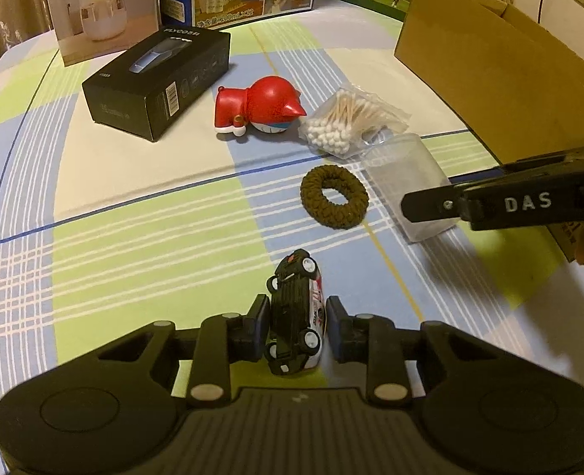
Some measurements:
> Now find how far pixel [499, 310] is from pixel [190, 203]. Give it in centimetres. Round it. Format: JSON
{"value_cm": 23}
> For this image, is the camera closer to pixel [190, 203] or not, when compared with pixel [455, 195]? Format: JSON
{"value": false}
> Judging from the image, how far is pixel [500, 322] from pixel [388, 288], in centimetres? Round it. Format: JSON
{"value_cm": 9}
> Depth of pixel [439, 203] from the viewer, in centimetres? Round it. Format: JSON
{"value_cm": 16}
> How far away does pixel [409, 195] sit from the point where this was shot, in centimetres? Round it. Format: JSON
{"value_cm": 18}
